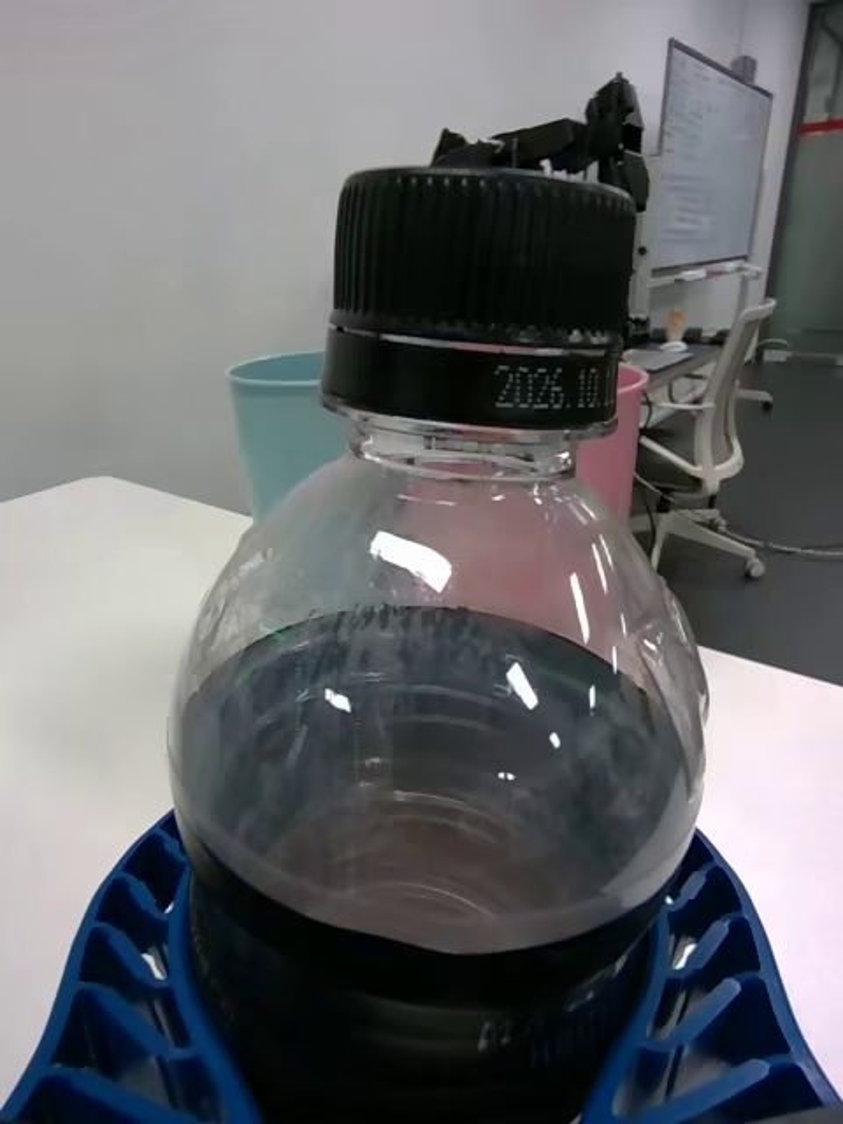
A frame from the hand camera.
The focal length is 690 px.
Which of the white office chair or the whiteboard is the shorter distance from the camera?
the white office chair
